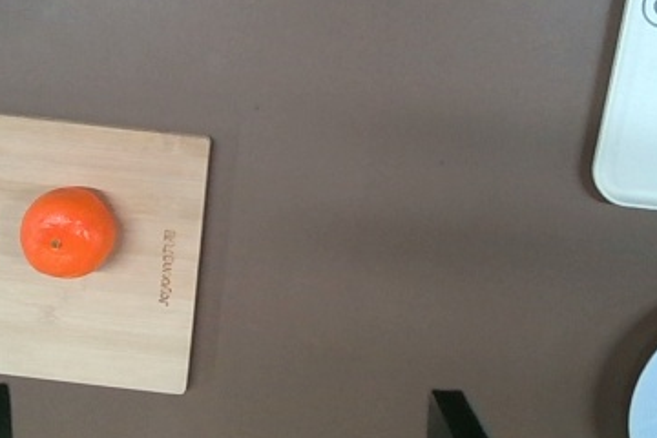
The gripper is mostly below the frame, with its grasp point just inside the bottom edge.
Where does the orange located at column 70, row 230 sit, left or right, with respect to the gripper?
Left.
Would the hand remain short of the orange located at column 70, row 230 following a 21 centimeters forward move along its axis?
Yep.
